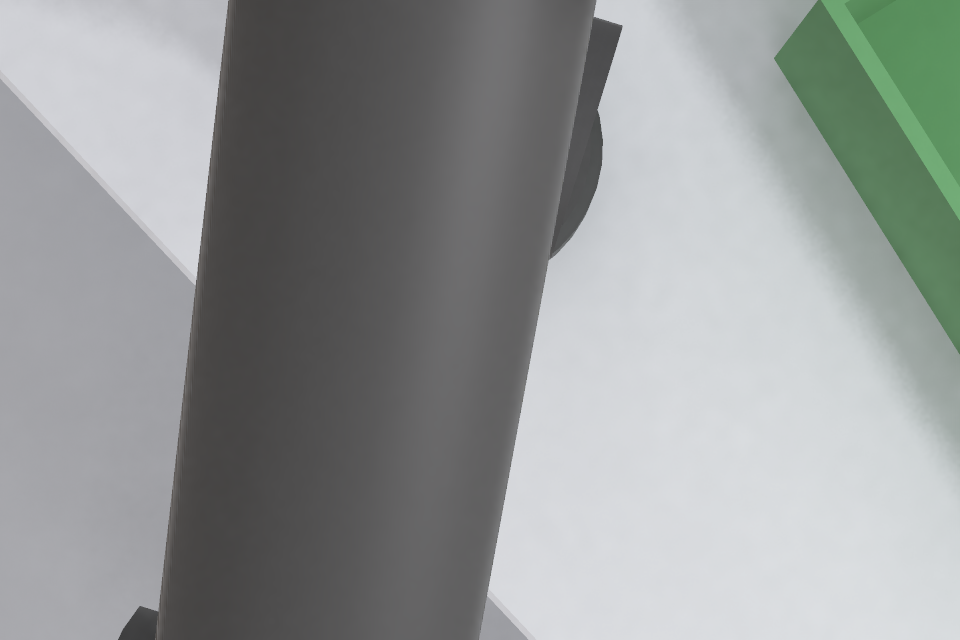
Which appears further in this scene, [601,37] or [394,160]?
[601,37]

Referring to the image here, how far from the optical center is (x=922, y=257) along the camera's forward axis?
840 mm

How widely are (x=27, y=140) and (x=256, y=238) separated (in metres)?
1.320

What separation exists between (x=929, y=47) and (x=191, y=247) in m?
0.253

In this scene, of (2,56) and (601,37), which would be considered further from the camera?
(2,56)

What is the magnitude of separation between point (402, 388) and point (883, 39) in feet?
1.727

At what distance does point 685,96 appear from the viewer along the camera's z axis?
2.889 feet

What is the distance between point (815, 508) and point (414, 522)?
49.4 cm

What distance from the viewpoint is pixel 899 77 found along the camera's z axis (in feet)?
2.880

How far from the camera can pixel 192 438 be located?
0.403 meters

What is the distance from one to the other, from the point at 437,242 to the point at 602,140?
0.481 metres

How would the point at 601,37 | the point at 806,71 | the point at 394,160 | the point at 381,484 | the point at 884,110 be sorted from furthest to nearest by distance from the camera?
the point at 806,71, the point at 884,110, the point at 601,37, the point at 381,484, the point at 394,160

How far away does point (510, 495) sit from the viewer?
2.869 ft

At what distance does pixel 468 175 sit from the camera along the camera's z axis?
36.9cm

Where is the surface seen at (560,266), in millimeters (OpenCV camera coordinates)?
(27, -18, 878)

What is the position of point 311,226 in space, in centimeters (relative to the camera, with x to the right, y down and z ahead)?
(-2.4, -1.3, 37.2)

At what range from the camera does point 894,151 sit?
787mm

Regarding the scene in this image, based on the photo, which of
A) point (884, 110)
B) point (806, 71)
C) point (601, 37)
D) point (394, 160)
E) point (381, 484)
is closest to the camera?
point (394, 160)

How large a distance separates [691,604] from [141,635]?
0.450 meters

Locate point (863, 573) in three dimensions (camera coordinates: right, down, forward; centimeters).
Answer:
(12.6, 8.3, 87.3)

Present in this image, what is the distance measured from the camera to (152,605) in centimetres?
165.6

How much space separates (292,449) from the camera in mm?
388

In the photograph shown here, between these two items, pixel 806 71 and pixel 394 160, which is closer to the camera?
pixel 394 160
